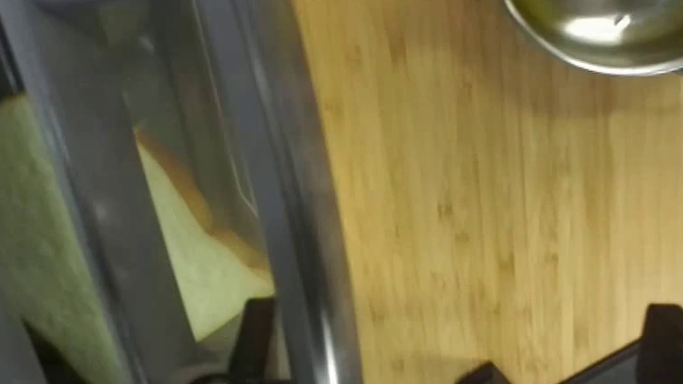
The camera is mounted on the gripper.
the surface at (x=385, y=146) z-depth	36 centimeters
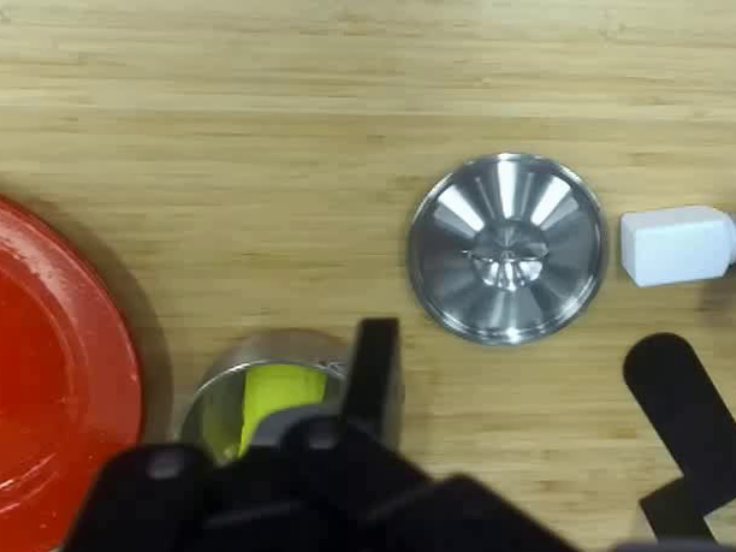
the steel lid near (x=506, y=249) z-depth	51 centimeters
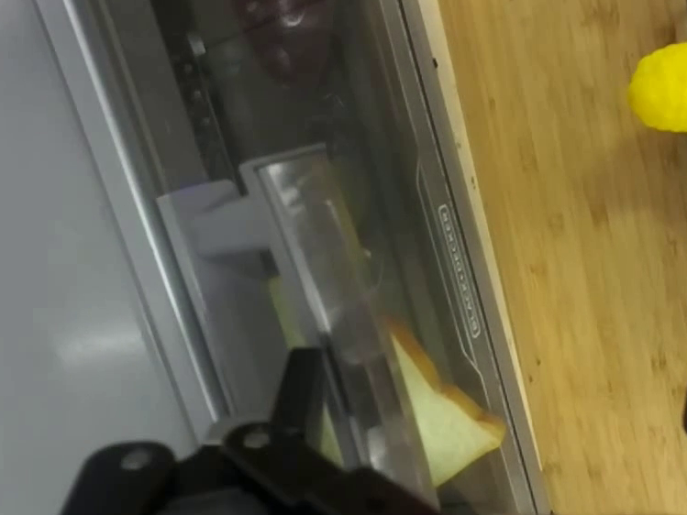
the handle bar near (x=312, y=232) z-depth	15 centimeters
